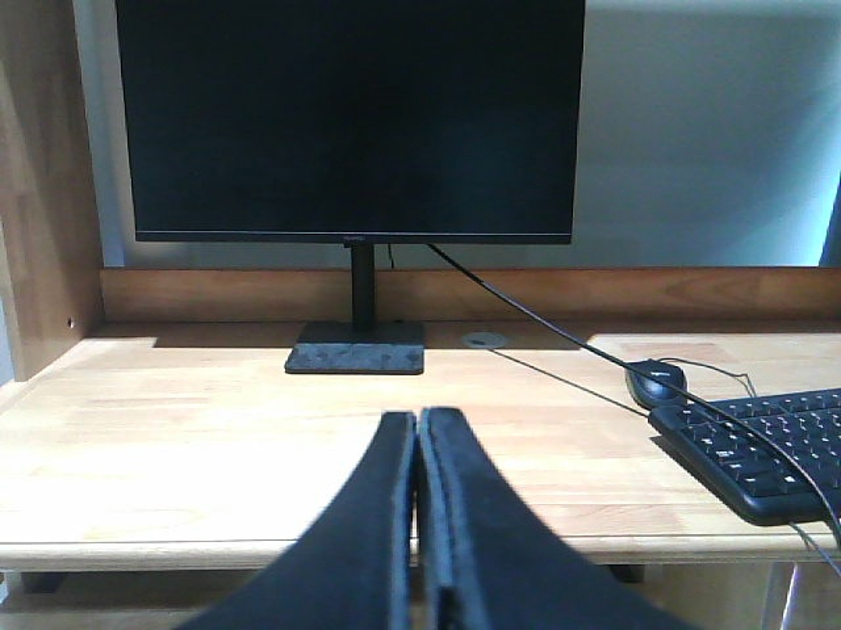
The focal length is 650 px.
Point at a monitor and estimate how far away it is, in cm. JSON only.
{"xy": [358, 124], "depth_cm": 80.9}
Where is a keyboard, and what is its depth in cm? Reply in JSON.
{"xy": [749, 475], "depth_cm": 55.1}
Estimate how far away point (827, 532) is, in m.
0.525
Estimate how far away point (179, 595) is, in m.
0.528
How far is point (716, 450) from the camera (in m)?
0.586
